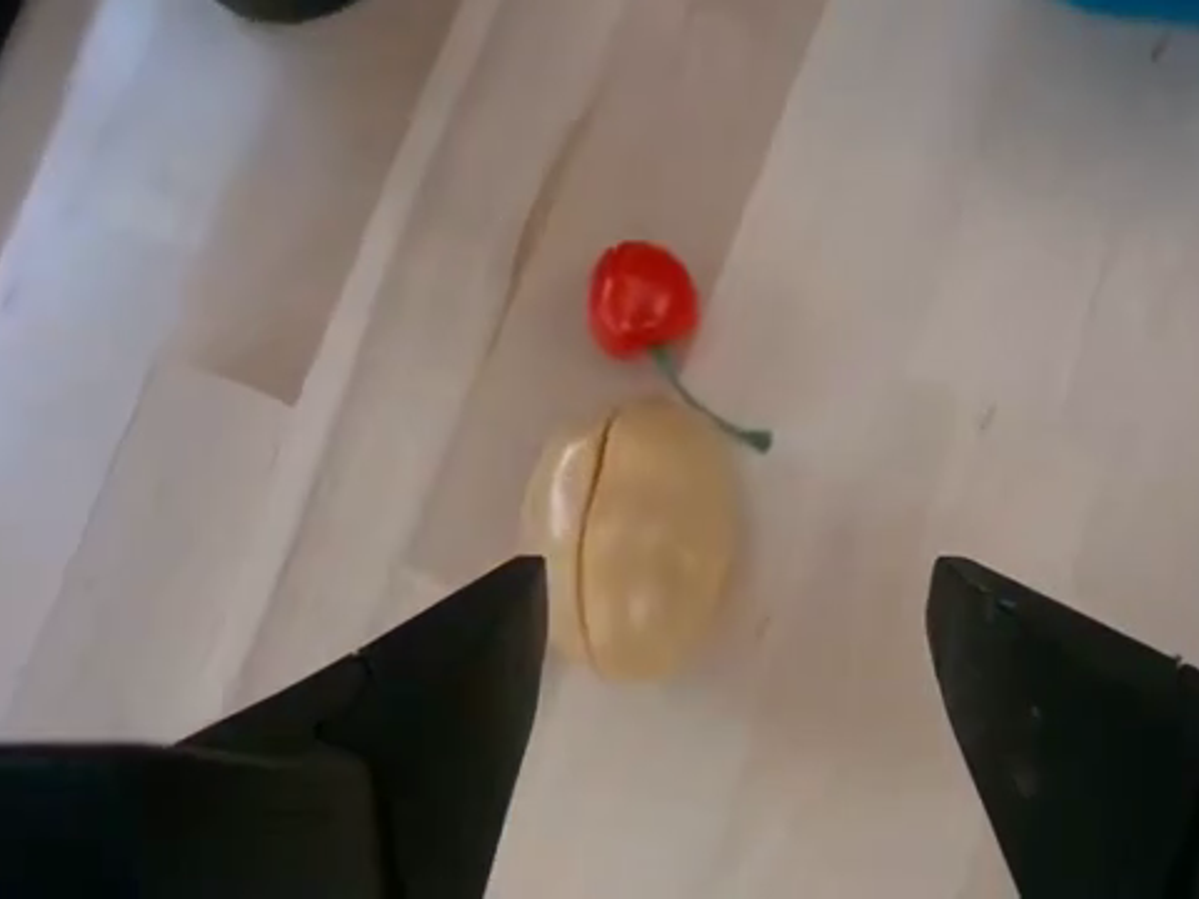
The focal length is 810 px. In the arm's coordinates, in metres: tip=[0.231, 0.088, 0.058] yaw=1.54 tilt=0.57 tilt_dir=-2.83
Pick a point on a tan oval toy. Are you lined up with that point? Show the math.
Tan oval toy: pixel (630, 510)
Where the gripper would land: (784, 603)
Error right in the image: about -0.024 m
Error up in the image: about 0.016 m
Image right, in the arm's axes = (cos(yaw), sin(yaw)) = (cos(1.54), sin(1.54)) = (0.031, 1.000)
Image up, in the arm's axes = (-sin(yaw), cos(yaw)) = (-1.000, 0.031)
Move = error right * image right + error up * image up = -0.024 * (0.031, 1.000) + 0.016 * (-1.000, 0.031) = (-0.017, -0.024) m
Target = tip + move = (0.231, 0.088) + (-0.017, -0.024) = (0.214, 0.064) m
Length of the move = sqrt((-0.017)^2 + (-0.024)^2) = 0.029 m
Lined up (within 0.02 m)? 0.029 >= 0.02, so no
